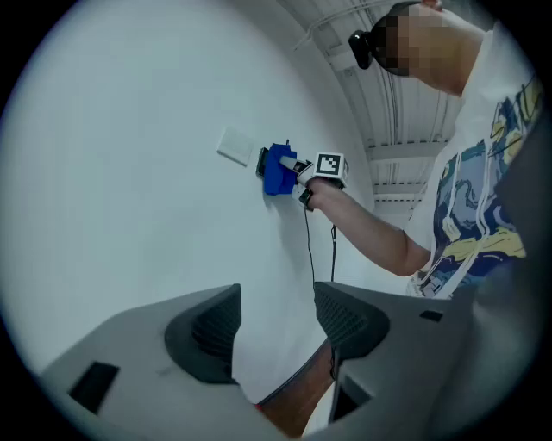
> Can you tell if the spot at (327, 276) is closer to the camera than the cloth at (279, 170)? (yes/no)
no
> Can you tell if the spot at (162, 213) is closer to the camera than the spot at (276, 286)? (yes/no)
yes
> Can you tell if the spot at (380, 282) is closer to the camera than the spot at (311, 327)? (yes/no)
no
